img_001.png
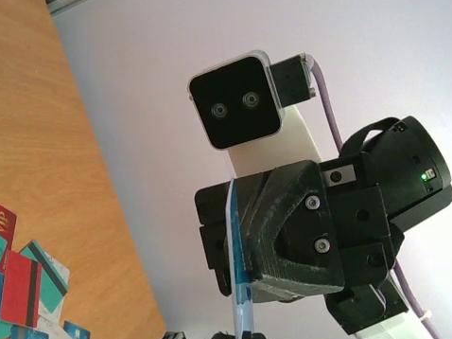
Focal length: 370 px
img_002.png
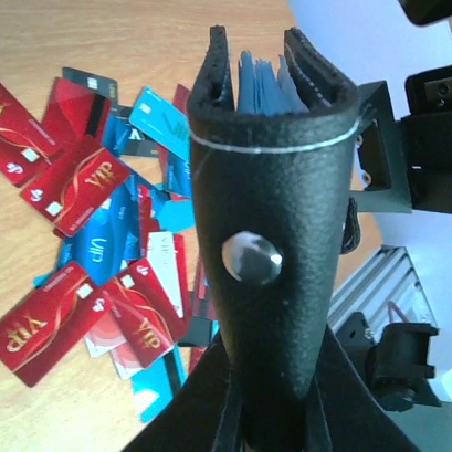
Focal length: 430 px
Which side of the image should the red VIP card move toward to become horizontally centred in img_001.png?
right
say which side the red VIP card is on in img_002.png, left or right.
left
